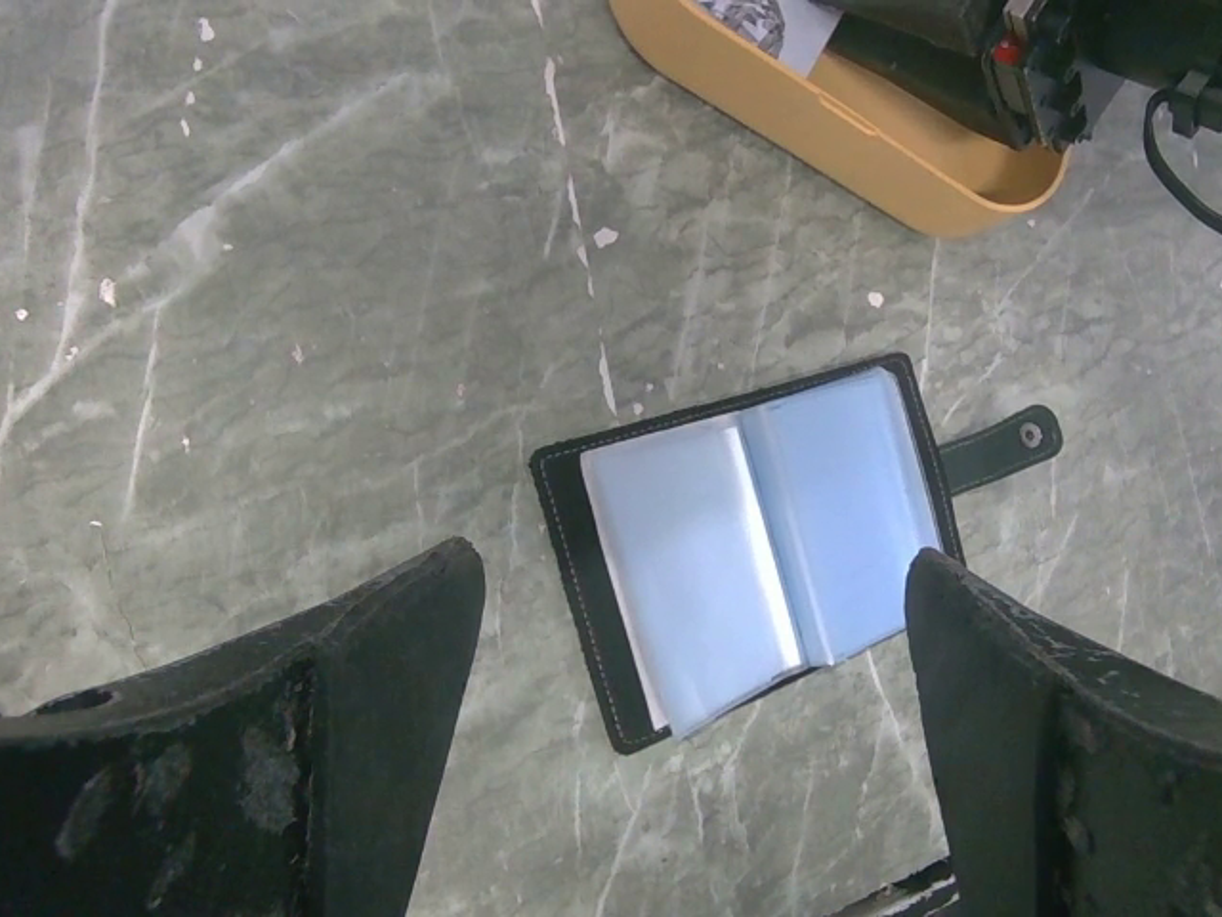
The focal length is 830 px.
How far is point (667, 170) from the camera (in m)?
0.297
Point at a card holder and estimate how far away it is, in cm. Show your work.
Position in the image: (718, 486)
Opposite edges: (777, 386), (853, 653)
Size in the image = √((853 − 777)² + (653 − 386)²) = 278 px
Actual size ≈ 10.0 cm
Depth = focal length × actual size / size in the image = 830 × 10.0 / 278 = 29.9 cm
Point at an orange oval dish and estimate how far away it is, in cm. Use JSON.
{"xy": [921, 167], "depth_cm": 29.2}
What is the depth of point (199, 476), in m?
0.229
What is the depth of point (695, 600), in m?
0.277
